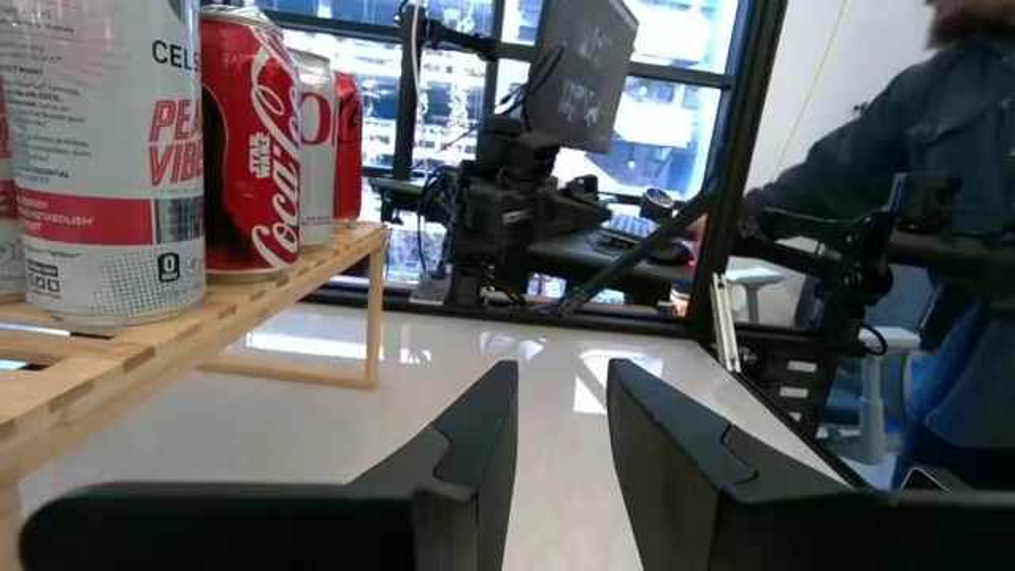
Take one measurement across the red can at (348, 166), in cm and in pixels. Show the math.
Actual size ~ 11.6 cm
Opposite edges: (348, 75), (348, 224)
Size in the image = 224 - 75 = 149 px
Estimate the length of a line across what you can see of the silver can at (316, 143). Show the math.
Actual size ~ 11.5 cm
Opposite edges: (312, 55), (322, 245)
Size in the image = sqrt((322 - 312)**2 + (245 - 55)**2) = 190 px
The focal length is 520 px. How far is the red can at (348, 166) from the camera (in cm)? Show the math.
Depth = focal length * actual size / size in the image = 520 * 11.6 / 149 = 40.5 cm
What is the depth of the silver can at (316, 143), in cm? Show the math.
Depth = focal length * actual size / size in the image = 520 * 11.5 / 190 = 31.5 cm
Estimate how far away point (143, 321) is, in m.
0.19
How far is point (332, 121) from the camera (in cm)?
32.2
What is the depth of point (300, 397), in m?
0.49
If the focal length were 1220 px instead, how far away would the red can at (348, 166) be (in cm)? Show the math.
Depth = focal length * actual size / size in the image = 1220 * 11.6 / 149 = 95.0 cm
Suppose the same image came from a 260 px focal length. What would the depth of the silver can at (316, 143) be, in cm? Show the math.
Depth = focal length * actual size / size in the image = 260 * 11.5 / 190 = 15.7 cm
